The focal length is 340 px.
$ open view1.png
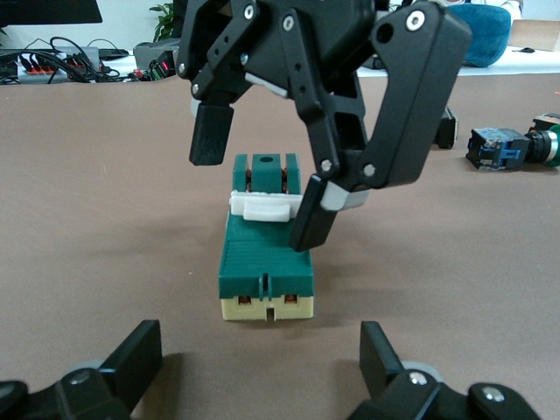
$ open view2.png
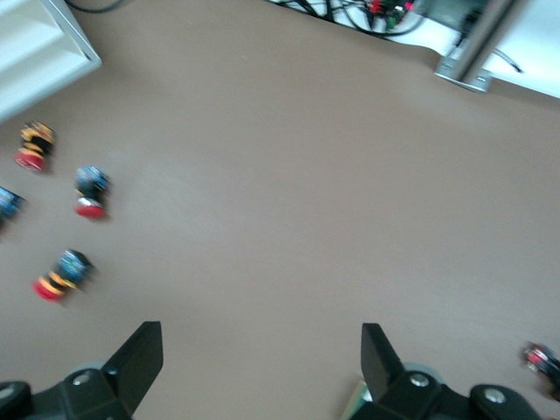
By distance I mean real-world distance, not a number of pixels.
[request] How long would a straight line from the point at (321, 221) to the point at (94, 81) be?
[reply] From the point at (321, 221) to the point at (94, 81) it is 496 mm.
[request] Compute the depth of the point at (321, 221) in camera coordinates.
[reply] Seen from the camera, the point at (321, 221) lies at a depth of 516 mm.
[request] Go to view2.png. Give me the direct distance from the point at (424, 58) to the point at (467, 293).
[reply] The vector from the point at (424, 58) to the point at (467, 293) has a length of 391 mm.
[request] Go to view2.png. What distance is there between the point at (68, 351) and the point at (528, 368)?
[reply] The point at (528, 368) lies at a distance from the point at (68, 351) of about 639 mm.
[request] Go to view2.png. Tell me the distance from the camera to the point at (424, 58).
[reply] Along the camera's viewing axis, the point at (424, 58) is 574 mm out.
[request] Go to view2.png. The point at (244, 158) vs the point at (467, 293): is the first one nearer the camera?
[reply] No
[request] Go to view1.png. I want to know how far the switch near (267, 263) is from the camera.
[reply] The switch near (267, 263) is at a depth of 157 mm.
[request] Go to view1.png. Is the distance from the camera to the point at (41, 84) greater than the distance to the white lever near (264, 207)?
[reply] Yes
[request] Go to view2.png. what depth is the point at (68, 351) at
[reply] From the look of it, the point at (68, 351) is 495 mm from the camera.
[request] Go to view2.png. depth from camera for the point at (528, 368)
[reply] The point at (528, 368) appears at a camera distance of 440 mm.
